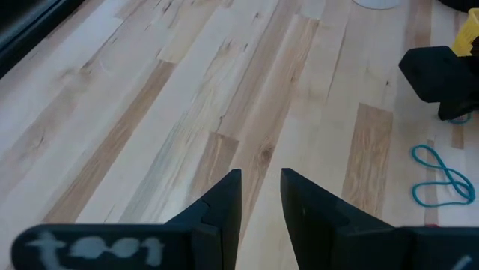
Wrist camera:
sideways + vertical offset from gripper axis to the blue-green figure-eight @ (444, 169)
23.4 centimeters right / 7.9 centimeters down

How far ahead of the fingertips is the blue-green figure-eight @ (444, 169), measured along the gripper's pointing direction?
16.2 centimeters

